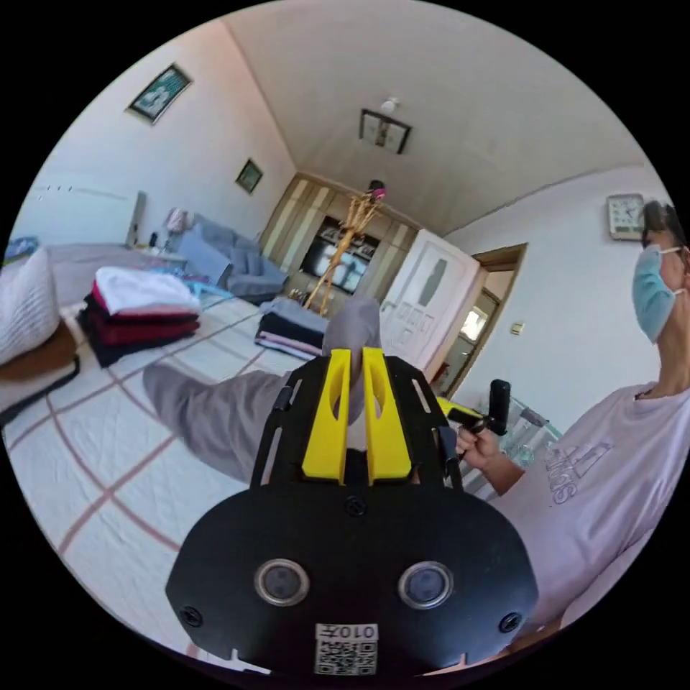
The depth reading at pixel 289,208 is 13.1ft.
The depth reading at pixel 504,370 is 4.6ft.
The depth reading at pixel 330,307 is 14.6ft.
